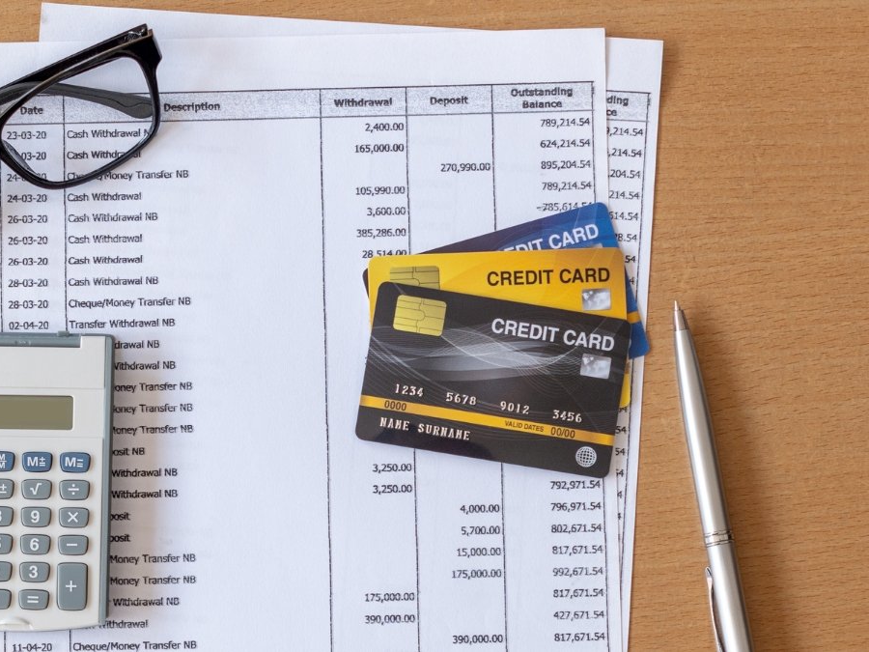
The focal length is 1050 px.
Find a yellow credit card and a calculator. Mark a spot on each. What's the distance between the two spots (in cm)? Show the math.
Yellow credit card: pixel (518, 278), depth ≈ 34.6 cm
Calculator: pixel (18, 479), depth ≈ 33.6 cm
Offset in the image plane ≈ 17.5 cm
Depth offset = 34.6 - 33.6 = 1.0 cm
Distance = √(offset in the image plane² + depth offset²) = √(17.5² + 1.0²) = 17.5 cm
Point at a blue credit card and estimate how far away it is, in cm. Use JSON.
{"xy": [560, 238], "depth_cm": 34.9}
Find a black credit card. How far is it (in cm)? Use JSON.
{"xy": [492, 379], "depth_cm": 34.6}
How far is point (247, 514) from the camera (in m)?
0.35
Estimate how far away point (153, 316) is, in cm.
35.0
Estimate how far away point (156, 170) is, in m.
0.35
